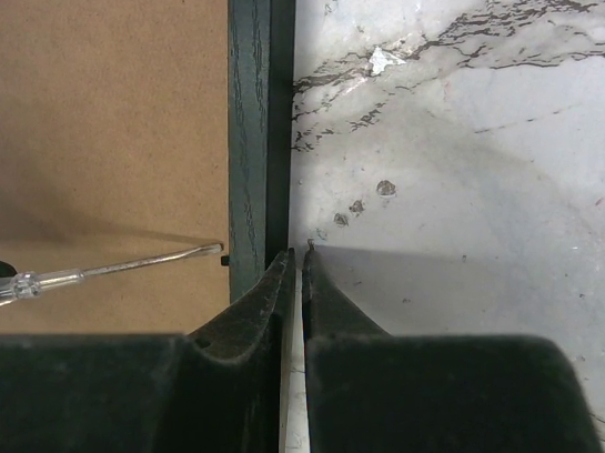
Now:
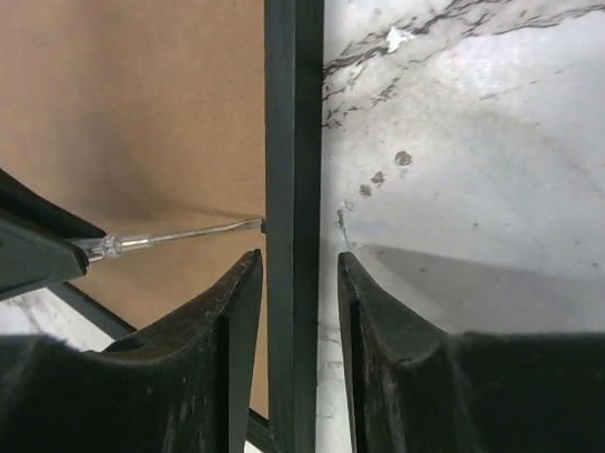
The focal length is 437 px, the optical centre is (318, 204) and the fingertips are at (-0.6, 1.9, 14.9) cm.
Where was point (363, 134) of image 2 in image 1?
[340, 160]
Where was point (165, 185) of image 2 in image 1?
[86, 208]
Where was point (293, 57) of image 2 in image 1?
[266, 71]
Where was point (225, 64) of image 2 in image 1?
[170, 72]
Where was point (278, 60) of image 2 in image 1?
[244, 75]
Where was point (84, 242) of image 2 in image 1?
out of view
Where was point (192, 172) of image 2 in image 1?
[124, 194]
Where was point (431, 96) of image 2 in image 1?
[419, 125]
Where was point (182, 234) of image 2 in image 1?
[122, 266]
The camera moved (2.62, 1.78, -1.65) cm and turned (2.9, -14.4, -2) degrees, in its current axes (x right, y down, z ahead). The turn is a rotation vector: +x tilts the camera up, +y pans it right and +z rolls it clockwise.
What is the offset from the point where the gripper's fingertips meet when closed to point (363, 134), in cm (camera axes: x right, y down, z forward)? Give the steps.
Same point in image 1: (340, 160)
Lens distortion: small
Without the rotation = (340, 160) rotated by (-2.9, 14.4, 2) degrees = (455, 184)
Shift in x = 455 - 363 = 92 px
Pixels from centre = 455 - 318 = 137 px
Depth = (focal length * move right - pixels from centre * move ahead) / shift = (437 * 2.62 - 137 * (-1.65)) / 92 = (1144.94 - (-226.05)) / 92 = 1370.99 / 92 = 14.9 cm
Right of the camera = (x - centre x) * depth / focal length = (363 - 318) * 14.9 / 437 = 1.5 cm
Down from the camera = (y - centre y) * depth / focal length = (134 - 204) * 14.9 / 437 = -2.4 cm
From the fingertips = (right, down, depth) - fingertips = (1.5, -2.4, 14.9) - (-0.6, 1.9, 14.9) = (2.1, -4.3, 0.0) cm
If I closed now, would that point be between the fingertips? no
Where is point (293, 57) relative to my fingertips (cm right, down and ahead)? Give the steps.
Same point in image 1: (266, 71)
Lens distortion: small
Without the rotation = (266, 71) rotated by (-2.9, 14.4, 2) degrees = (381, 95)
Shift in x = 381 - 293 = 88 px
Pixels from centre = 381 - 318 = 63 px
Depth = (focal length * move right - pixels from centre * move ahead) / shift = (437 * 2.62 - 63 * (-1.65)) / 88 = (1144.94 - (-103.95)) / 88 = 1248.89 / 88 = 14.2 cm
Right of the camera = (x - centre x) * depth / focal length = (293 - 318) * 14.2 / 437 = -0.8 cm
Down from the camera = (y - centre y) * depth / focal length = (57 - 204) * 14.2 / 437 = -4.8 cm
From the fingertips = (right, down, depth) - fingertips = (-0.8, -4.8, 14.2) - (-0.6, 1.9, 14.9) = (-0.2, -6.7, -0.7) cm
If I closed now, would that point be between the fingertips? no
